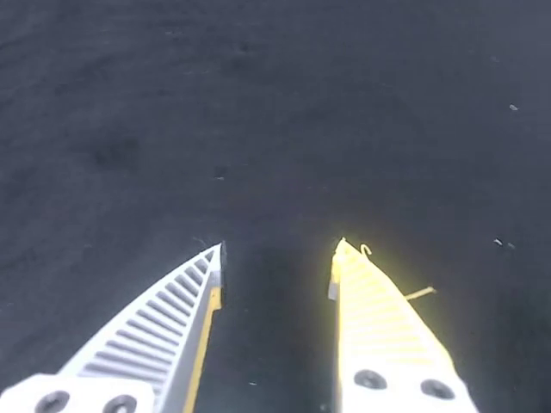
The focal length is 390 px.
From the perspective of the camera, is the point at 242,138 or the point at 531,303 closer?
the point at 242,138

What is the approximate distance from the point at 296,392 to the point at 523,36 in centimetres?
25.4

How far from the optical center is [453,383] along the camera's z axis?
74 mm

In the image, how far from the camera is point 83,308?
6.16 inches

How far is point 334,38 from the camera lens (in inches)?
8.28

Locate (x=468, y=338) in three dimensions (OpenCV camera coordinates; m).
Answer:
(0.103, 0.070, 0.199)

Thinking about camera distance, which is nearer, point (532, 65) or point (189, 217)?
point (189, 217)

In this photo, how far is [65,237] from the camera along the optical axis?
0.159 metres

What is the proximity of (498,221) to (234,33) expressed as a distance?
174mm

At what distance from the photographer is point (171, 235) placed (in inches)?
6.70

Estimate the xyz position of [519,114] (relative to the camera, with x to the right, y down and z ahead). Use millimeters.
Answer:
(153, -52, 236)

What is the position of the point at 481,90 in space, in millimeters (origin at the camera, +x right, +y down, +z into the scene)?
(128, -64, 232)

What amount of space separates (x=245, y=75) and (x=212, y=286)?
4.63 inches

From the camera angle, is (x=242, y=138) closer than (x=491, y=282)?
Yes

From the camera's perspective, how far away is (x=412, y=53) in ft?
0.731

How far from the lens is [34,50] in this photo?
0.169 meters

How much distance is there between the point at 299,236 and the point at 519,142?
151 mm

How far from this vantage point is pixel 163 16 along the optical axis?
0.187 metres

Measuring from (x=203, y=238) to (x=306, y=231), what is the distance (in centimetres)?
4.9

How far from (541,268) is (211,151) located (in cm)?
19.3

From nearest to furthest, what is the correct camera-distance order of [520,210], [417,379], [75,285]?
[417,379]
[75,285]
[520,210]

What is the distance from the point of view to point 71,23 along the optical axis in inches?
6.90

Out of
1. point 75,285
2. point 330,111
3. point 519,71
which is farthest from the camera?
point 519,71
